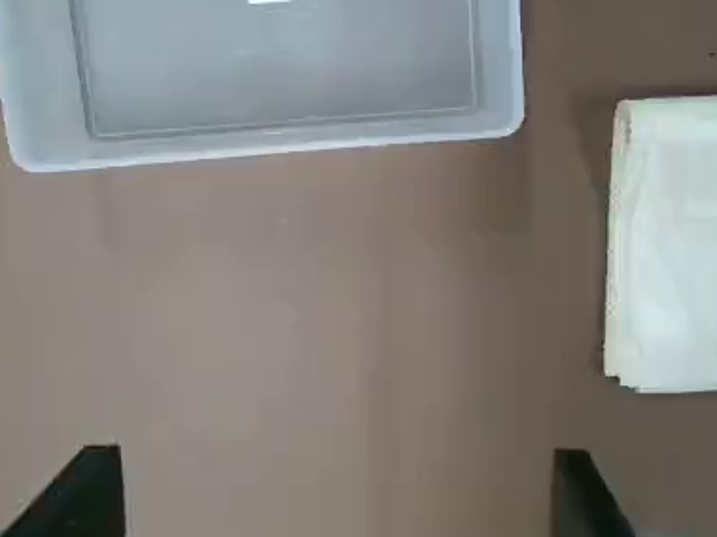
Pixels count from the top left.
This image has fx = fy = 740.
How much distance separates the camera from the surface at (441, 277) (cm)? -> 57.4 centimeters
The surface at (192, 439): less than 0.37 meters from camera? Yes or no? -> no
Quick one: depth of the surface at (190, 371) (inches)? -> 23.3 inches
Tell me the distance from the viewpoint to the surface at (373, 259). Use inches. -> 22.5 inches
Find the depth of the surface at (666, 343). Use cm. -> 57.5 centimeters
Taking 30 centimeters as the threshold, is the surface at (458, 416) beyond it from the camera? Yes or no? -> yes
